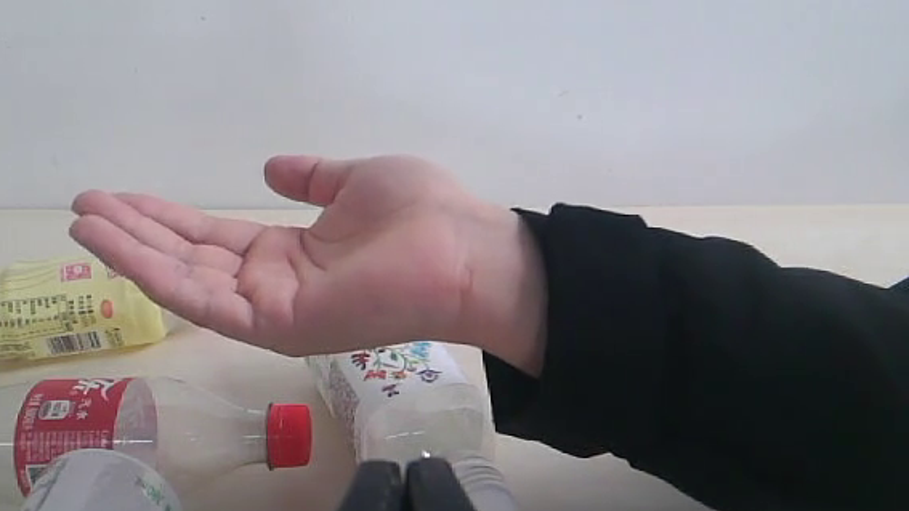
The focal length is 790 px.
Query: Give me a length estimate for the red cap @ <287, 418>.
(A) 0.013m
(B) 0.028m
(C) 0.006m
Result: B
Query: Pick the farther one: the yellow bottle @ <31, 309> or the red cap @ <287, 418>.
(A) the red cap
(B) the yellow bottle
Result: B
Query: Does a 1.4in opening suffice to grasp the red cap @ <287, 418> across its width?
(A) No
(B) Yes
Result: B
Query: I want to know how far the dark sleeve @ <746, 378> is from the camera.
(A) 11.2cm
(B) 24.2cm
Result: B
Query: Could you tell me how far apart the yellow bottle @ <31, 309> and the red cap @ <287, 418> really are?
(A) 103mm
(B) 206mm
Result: B
